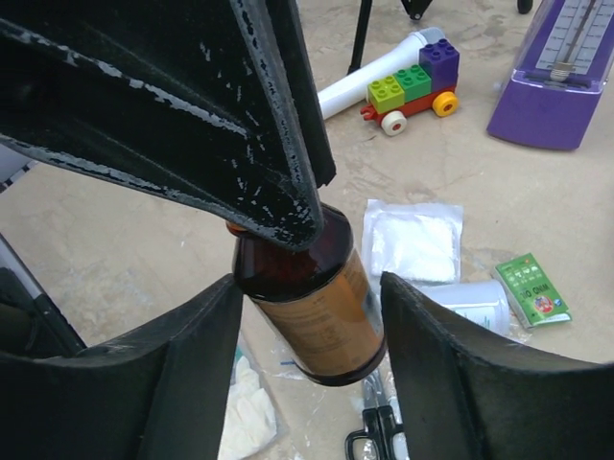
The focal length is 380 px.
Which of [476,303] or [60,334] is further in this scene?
[60,334]

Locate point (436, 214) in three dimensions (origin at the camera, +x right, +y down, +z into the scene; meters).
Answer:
(0.118, -0.021, 0.367)

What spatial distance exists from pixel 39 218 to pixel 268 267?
0.495m

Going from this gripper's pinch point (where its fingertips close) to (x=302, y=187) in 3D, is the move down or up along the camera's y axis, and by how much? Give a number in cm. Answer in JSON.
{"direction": "up", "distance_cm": 3.0}

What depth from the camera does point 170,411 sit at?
0.232ft

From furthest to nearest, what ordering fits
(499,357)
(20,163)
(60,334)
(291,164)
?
(20,163) > (60,334) > (291,164) > (499,357)

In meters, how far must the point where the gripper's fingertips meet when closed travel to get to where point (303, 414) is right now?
0.220

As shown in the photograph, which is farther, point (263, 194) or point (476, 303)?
point (476, 303)

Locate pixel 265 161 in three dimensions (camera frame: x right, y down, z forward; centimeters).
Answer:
(-1.2, -1.8, 8.9)

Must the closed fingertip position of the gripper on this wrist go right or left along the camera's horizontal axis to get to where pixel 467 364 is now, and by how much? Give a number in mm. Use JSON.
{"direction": "right", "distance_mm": 27}

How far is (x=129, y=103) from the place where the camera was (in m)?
0.080

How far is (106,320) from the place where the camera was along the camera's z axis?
1.298 ft

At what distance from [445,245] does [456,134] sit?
0.495 feet

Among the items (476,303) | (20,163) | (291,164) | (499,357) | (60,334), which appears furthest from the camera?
(20,163)

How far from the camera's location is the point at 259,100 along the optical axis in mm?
80

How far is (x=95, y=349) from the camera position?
2.99 inches

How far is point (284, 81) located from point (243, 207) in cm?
3.3

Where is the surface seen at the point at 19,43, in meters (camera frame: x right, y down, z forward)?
(-0.051, -0.034, 0.065)

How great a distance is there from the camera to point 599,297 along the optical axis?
0.324 m

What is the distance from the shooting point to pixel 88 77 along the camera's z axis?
0.076 m

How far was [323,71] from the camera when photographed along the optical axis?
51.4cm

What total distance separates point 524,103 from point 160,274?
415 millimetres

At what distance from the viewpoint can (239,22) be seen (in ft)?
0.230

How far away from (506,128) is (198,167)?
0.398 metres

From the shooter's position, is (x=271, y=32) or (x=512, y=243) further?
(x=512, y=243)

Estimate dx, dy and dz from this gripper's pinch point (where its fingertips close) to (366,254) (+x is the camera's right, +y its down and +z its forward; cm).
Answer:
(5.1, 0.0, 22.0)

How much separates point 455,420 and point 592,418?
0.105 ft
